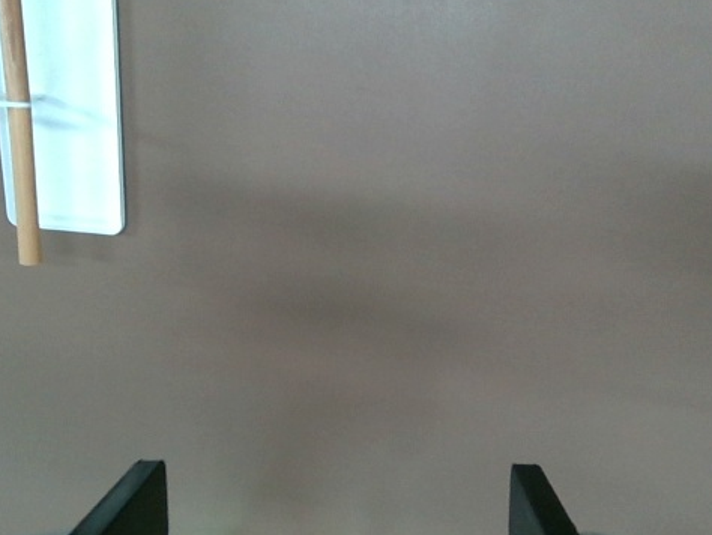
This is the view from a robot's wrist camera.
How far away from the viewer does pixel x=259, y=274 sit? Answer in a sentence.
Pixel x=259, y=274 has a depth from the camera of 0.556 m.
Please determine how far apart pixel x=535, y=448 and pixel x=259, y=274 are. Tell me briefly.
Straight-line distance, pixel x=535, y=448 to pixel x=259, y=274: 0.334 m.
What's the z-distance of pixel x=179, y=251 from the camera? Answer in a sentence.
The camera depth at pixel x=179, y=251 is 0.553 m.
Is it the case that pixel x=27, y=188 is closer to the camera than pixel x=535, y=448? True or false?
True.
Judging by depth only, is pixel x=708, y=226 nearer to the viewer than pixel x=140, y=374? True or false?
True.
